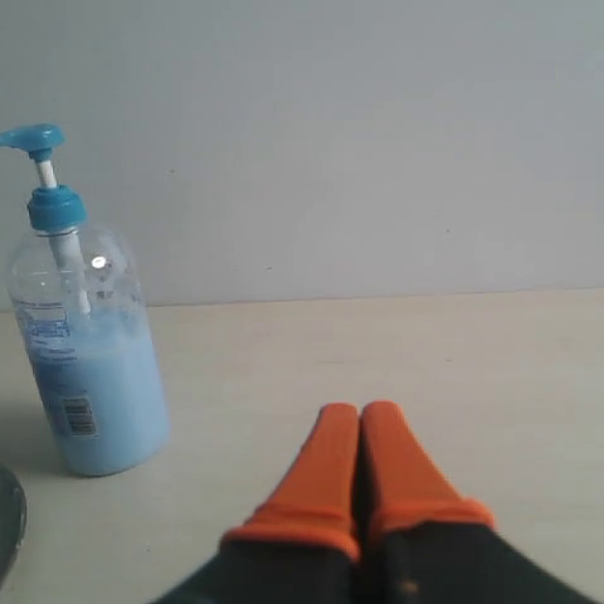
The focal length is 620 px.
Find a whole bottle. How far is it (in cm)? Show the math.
Pixel: (83, 365)
Edge pixels: (24, 127), (128, 468)
Span in the image = √((128 - 24)² + (468 - 127)²) = 357 px
Real span ≈ 26.5 cm
Distance = focal length · real span / span in the image = 620 · 26.5 / 357 = 46.0 cm
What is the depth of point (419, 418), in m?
0.531
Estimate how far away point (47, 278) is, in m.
0.432
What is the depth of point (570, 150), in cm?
66.1
